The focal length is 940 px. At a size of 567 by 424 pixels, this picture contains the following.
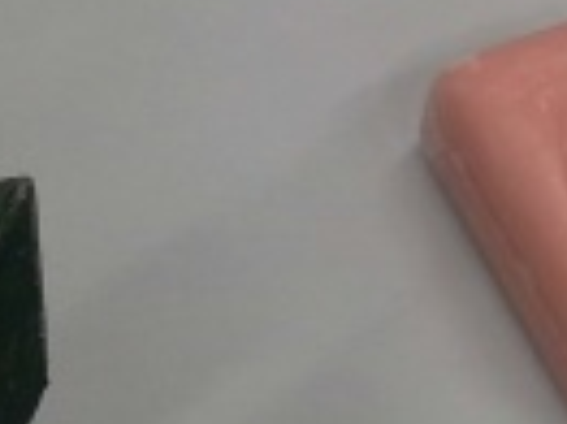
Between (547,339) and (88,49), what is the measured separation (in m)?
0.118

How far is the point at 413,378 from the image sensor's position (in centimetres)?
18.4

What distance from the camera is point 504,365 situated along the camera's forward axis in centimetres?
18.7

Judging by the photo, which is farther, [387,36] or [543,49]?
[387,36]

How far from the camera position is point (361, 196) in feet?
0.660

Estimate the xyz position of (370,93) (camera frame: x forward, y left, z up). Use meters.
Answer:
(0.213, -0.020, 0.027)

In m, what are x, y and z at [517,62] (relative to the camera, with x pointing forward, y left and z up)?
(0.185, -0.046, 0.030)

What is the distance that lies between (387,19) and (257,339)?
0.085 metres

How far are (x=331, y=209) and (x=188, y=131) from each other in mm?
36

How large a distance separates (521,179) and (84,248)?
8.7cm

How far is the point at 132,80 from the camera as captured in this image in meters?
0.211

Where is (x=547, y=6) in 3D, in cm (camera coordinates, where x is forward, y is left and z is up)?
(22.7, -6.4, 5.0)

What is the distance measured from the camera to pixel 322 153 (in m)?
0.205

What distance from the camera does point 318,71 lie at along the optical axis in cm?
21.5

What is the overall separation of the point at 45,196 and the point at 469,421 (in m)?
0.097

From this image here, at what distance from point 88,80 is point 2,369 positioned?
13.1cm

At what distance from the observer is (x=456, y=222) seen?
200mm

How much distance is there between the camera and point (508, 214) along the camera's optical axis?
17.7 centimetres

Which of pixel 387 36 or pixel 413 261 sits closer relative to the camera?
pixel 413 261

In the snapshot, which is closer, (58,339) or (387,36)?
(58,339)

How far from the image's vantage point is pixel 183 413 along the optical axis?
17.8 centimetres
